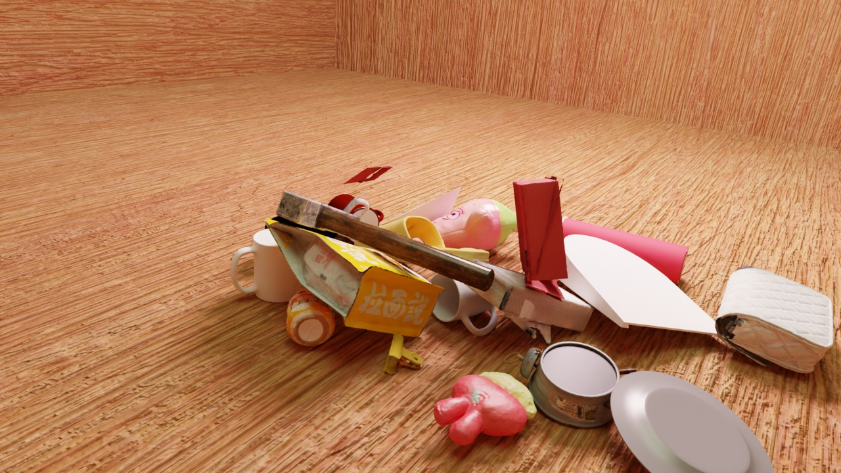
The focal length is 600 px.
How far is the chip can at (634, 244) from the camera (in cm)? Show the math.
Edge pixels: (563, 231), (683, 265)
Real size across the view: about 22.6 cm
Size in pixels = sqrt((683 - 563)^2 + (265 - 231)^2) = 125 px
Distance = focal length * real size / size in pixels = 600 * 22.6 / 125 = 108.5 cm
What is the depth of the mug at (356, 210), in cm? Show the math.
Edge pixels: (333, 197), (382, 220)
Real size across the view: about 10.2 cm
Size in pixels = sqrt((382 - 333)^2 + (220 - 197)^2) = 54 px
Distance = focal length * real size / size in pixels = 600 * 10.2 / 54 = 113.3 cm
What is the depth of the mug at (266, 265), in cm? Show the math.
Edge pixels: (253, 235), (290, 299)
Real size across the view: about 11.0 cm
Size in pixels = sqrt((290 - 253)^2 + (299 - 235)^2) = 74 px
Distance = focal length * real size / size in pixels = 600 * 11.0 / 74 = 89.2 cm
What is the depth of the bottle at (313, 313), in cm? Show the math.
Edge pixels: (304, 288), (304, 346)
Real size across the view: about 7.8 cm
Size in pixels = 346 - 288 = 58 px
Distance = focal length * real size / size in pixels = 600 * 7.8 / 58 = 80.7 cm
